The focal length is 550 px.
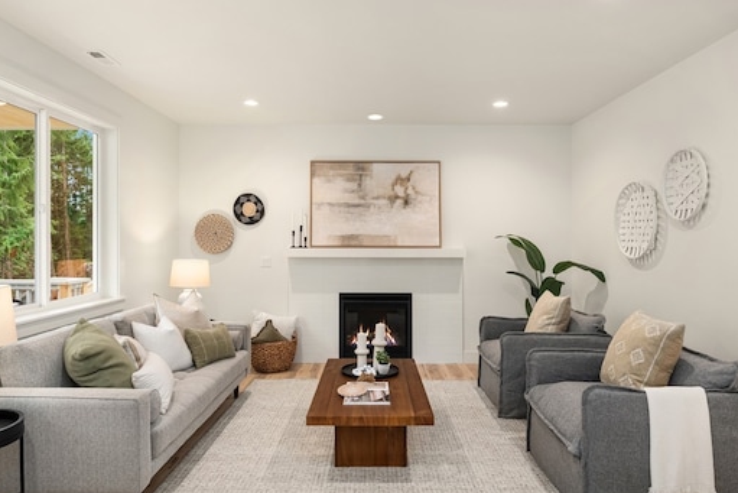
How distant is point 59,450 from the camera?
2531mm

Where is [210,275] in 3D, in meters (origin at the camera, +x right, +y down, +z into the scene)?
(-1.64, 0.30, 5.64)

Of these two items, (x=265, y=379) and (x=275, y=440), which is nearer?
(x=275, y=440)

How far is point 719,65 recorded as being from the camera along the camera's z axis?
131 inches

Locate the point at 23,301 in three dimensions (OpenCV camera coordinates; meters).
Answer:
(-2.23, 0.36, 3.54)

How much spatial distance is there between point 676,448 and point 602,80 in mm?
2844

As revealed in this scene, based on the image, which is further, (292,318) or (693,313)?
(292,318)

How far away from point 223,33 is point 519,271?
387 centimetres

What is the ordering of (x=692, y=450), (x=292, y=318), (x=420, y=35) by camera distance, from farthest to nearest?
(x=292, y=318) > (x=420, y=35) > (x=692, y=450)

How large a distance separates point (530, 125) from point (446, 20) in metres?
3.07

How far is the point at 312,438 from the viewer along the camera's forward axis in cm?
361

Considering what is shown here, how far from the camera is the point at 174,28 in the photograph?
3.20 metres

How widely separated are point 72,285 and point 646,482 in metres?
3.92

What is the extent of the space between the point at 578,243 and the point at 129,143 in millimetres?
4426

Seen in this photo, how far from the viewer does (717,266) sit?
334cm

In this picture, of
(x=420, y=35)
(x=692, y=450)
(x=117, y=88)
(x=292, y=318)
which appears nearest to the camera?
(x=692, y=450)

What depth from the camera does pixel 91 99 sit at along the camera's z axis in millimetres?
4097

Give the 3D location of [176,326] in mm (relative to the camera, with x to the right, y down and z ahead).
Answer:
(-1448, 601, 4123)

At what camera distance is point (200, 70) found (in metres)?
3.99

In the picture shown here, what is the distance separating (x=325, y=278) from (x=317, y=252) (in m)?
0.31

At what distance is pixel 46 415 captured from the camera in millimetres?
2539

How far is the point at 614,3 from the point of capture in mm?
2846
